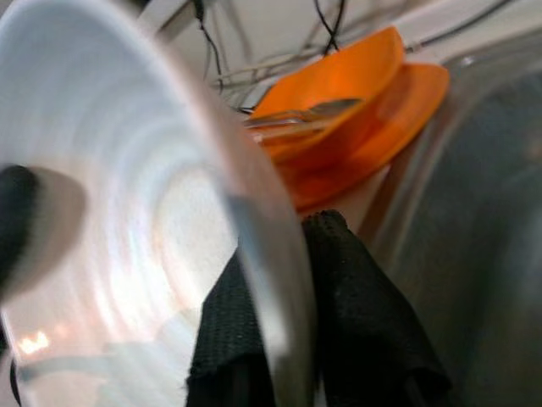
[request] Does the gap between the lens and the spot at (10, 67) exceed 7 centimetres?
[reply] Yes.
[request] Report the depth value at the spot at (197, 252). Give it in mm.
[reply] 140 millimetres.
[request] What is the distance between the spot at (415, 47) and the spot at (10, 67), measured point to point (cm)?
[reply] 39.8 centimetres.
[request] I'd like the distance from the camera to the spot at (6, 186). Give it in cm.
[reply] 13.1 centimetres.
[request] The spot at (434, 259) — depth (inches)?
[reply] 9.5 inches.
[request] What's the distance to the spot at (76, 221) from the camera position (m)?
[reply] 0.151 metres.
